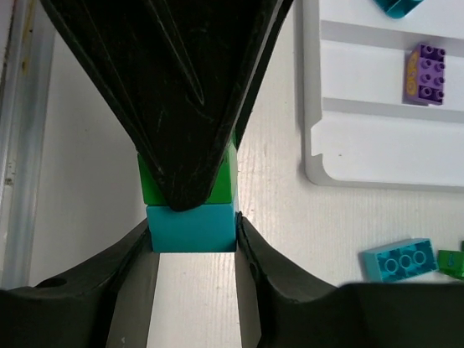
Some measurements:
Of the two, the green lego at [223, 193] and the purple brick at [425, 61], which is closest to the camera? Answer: The green lego
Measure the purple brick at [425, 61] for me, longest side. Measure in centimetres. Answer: Roughly 6.6 cm
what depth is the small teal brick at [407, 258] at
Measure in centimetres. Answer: Roughly 31.8 cm
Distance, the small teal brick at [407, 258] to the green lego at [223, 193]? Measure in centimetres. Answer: Roughly 28.6 cm
